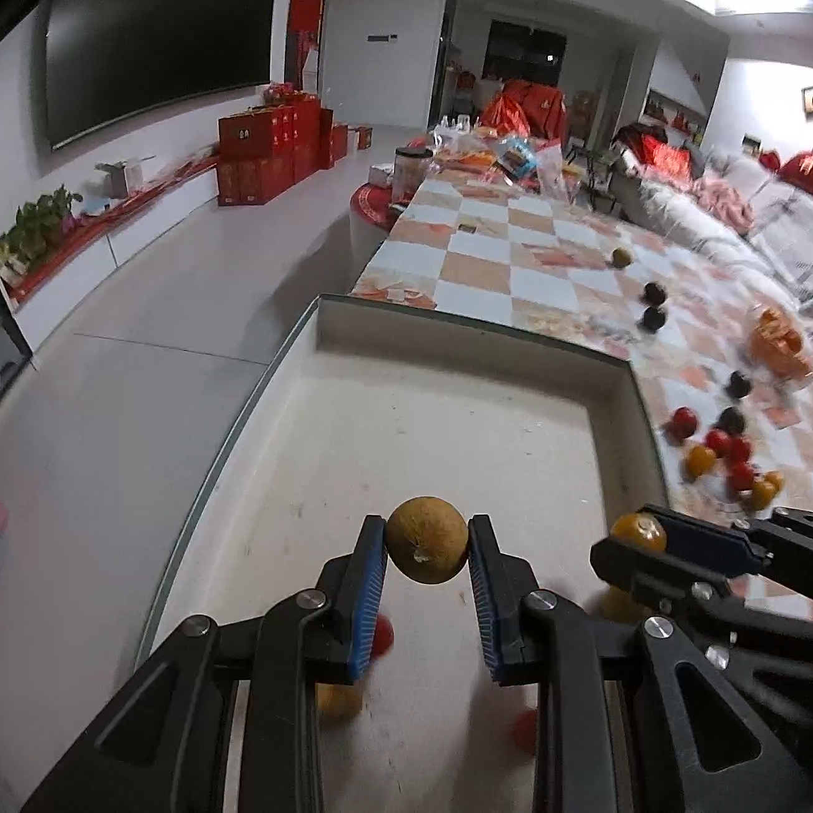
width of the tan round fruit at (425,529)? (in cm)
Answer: Approx. 2.3 cm.
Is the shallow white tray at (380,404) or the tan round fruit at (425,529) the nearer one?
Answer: The tan round fruit.
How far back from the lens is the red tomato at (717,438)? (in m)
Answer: Approx. 0.221 m.
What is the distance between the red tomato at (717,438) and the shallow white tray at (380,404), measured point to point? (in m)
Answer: Approx. 0.237 m.
